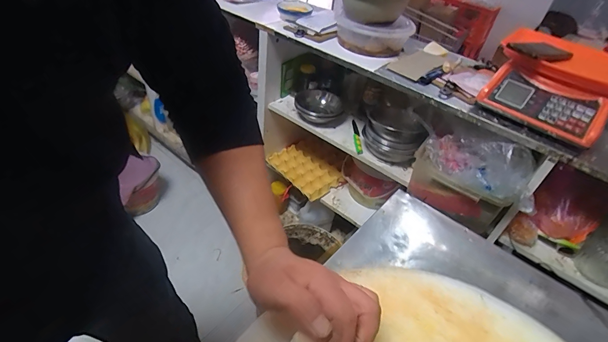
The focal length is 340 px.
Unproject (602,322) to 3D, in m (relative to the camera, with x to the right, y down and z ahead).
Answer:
(0.462, 0.233, 0.519)

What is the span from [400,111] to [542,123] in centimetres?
39.0

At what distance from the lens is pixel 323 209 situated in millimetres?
1347

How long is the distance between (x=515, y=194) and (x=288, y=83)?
816 mm

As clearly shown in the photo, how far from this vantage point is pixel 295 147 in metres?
1.437

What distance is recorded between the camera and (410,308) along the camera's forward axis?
40.6 centimetres

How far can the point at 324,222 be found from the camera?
1390 millimetres

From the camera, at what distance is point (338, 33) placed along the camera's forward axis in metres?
0.979

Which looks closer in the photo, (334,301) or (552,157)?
(334,301)

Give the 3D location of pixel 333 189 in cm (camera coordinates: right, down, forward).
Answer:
(11.7, 7.4, 132.8)

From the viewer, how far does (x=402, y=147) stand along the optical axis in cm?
96.0

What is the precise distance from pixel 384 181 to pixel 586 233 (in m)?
0.549

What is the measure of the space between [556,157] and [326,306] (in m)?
0.670

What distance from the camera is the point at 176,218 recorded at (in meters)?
1.541

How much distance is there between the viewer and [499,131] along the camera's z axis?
0.741 m

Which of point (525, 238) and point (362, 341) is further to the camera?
point (525, 238)

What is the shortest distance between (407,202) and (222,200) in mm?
416

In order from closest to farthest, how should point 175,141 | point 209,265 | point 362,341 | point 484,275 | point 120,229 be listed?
point 362,341
point 120,229
point 484,275
point 209,265
point 175,141

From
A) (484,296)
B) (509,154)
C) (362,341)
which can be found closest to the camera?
(362,341)

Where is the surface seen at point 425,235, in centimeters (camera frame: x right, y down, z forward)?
(22.5, 11.9, 62.4)

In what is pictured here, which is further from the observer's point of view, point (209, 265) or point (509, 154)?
point (209, 265)

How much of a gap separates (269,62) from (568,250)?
1.020 meters

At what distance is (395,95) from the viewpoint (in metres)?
1.130
